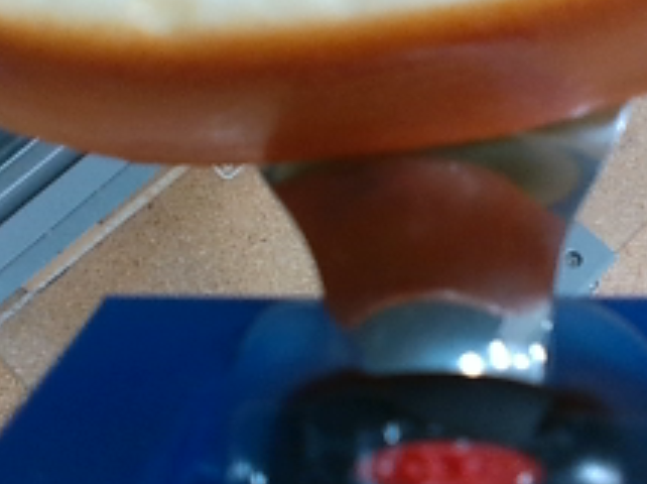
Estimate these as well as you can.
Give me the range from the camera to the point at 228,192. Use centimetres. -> About 44.3 centimetres
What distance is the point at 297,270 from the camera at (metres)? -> About 0.433 metres
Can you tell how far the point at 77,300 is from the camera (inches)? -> About 17.0 inches
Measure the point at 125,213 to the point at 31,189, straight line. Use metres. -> About 0.073 metres
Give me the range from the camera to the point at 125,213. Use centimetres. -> About 43.4 centimetres
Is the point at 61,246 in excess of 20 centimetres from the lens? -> Yep
